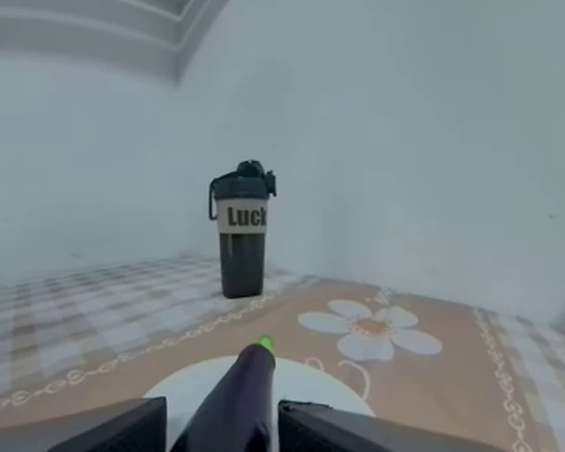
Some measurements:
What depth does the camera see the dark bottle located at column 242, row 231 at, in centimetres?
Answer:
35.5 centimetres.
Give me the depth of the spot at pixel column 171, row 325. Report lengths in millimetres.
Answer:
251 millimetres.
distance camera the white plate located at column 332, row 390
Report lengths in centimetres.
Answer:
15.7 centimetres.
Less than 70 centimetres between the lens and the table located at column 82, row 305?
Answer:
Yes.
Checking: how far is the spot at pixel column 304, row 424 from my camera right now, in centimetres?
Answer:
6.9 centimetres.
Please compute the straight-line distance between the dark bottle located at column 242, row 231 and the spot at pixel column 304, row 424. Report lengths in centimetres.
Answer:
30.2 centimetres.
